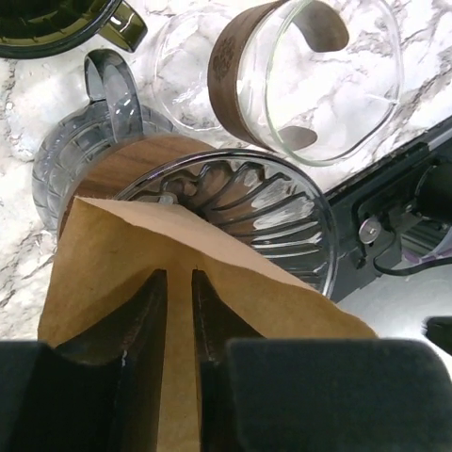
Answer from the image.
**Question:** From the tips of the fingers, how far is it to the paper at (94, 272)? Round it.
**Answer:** 5 centimeters

